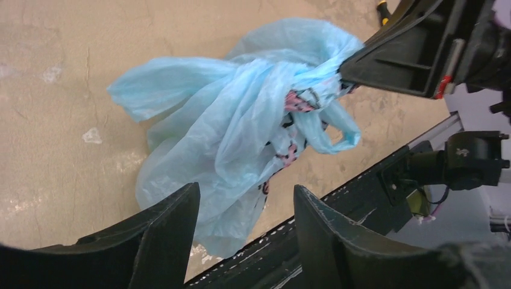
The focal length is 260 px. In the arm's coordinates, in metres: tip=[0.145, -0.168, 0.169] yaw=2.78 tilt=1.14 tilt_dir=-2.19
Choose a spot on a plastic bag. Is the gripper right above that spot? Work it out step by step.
Plastic bag: pixel (258, 96)
Going straight down, the gripper lands at: (209, 193)
Offset right in the picture ≈ 0.012 m
Offset up in the picture ≈ 0.063 m
Picture right, in the arm's axes = (cos(yaw), sin(yaw)) = (cos(2.78), sin(2.78)) = (-0.935, 0.354)
Picture up, in the arm's axes = (-sin(yaw), cos(yaw)) = (-0.354, -0.935)
Move = offset right × picture right + offset up × picture up = 0.012 × (-0.935, 0.354) + 0.063 × (-0.354, -0.935) = (-0.034, -0.055) m
Goal = tip + move = (0.145, -0.168) + (-0.034, -0.055) = (0.111, -0.223) m
Distance to move = √((-0.034)² + (-0.055)²) = 0.065 m
Lined up (within 0.02 m)? 0.065 ≥ 0.02, so no
